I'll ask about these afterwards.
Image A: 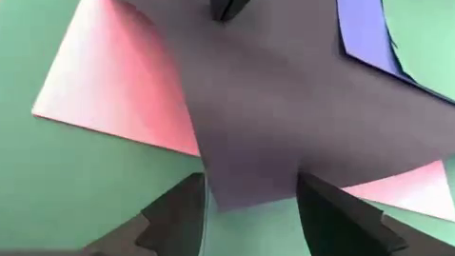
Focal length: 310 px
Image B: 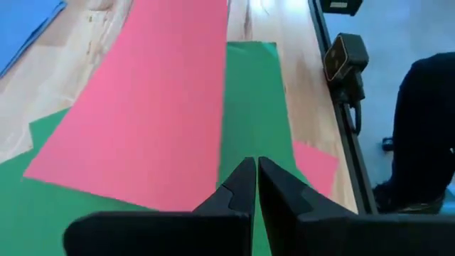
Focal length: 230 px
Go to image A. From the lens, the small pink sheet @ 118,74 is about 13.0 centimeters away.
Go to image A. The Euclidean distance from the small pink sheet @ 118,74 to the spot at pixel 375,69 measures 16.8 centimeters.
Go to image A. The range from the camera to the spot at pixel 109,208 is 10.7 centimeters.
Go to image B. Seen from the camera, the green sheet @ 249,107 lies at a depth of 27.8 centimeters.
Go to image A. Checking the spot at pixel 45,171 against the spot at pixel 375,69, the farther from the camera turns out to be the spot at pixel 375,69.
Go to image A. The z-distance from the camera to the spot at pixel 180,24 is 15.6 centimeters.
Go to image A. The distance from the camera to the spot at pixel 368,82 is 20.1 centimeters.
